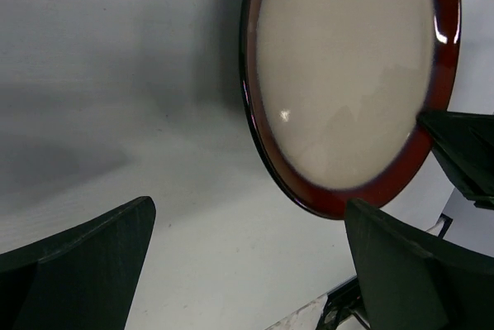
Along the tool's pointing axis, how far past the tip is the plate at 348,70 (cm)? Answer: 10.7 centimetres
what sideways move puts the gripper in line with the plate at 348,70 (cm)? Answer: 6.4 centimetres to the right
